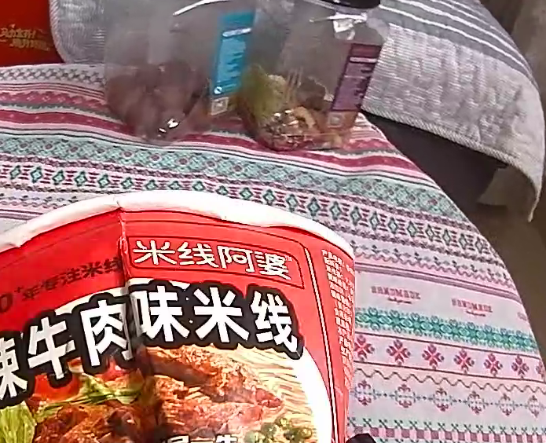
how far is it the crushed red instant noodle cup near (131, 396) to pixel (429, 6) ~533 mm
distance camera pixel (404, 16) ~474 mm
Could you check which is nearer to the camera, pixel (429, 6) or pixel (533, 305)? pixel (429, 6)
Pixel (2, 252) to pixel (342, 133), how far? ~370 mm
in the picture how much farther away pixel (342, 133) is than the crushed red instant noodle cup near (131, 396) ~353 mm
